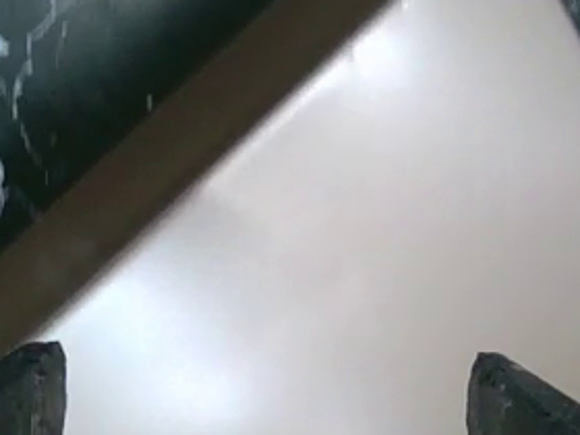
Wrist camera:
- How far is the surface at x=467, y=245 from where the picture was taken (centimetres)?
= 22.5
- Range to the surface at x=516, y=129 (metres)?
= 0.220
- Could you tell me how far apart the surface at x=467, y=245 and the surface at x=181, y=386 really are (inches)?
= 3.1
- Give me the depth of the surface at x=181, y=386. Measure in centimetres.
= 20.5
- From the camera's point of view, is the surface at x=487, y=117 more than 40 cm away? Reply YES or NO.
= NO
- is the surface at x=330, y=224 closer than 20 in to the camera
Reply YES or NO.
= YES
